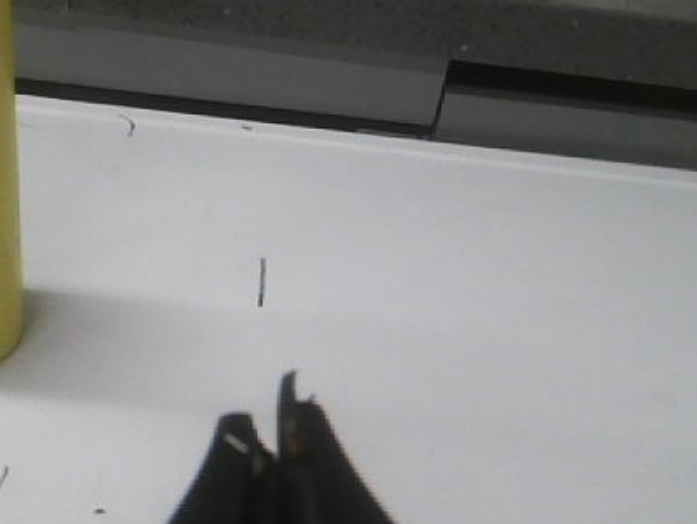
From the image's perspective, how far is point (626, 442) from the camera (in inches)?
14.01

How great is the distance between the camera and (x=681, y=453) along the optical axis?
0.357 m

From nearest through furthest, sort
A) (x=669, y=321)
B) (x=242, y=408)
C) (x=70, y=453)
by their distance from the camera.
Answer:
(x=70, y=453), (x=242, y=408), (x=669, y=321)

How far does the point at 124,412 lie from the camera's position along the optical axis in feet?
1.044

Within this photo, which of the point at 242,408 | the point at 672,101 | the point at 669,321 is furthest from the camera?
the point at 672,101

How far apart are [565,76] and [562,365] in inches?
8.79

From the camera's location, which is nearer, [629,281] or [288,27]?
[629,281]

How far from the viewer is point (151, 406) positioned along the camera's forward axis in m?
0.323

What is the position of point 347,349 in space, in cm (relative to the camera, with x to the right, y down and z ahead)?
(-0.1, 3.7, 37.1)

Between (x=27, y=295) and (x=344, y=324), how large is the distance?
5.35 inches

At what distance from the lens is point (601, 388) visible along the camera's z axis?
380mm

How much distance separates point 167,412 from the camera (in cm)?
32.3

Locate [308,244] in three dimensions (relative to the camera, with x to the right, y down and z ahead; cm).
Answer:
(-2.0, -0.9, 43.2)

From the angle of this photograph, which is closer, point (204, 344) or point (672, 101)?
point (204, 344)

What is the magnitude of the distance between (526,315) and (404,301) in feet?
0.183

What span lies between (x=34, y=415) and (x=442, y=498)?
0.147 m

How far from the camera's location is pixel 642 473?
34.3 cm

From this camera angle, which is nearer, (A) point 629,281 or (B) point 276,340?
(B) point 276,340

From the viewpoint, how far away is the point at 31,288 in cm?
36.6

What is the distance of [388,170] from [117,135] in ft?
0.514

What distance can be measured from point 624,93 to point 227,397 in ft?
1.115

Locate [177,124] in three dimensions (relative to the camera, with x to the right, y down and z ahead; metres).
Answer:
(-0.101, -0.082, 0.514)

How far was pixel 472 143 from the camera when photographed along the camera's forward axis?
0.559m
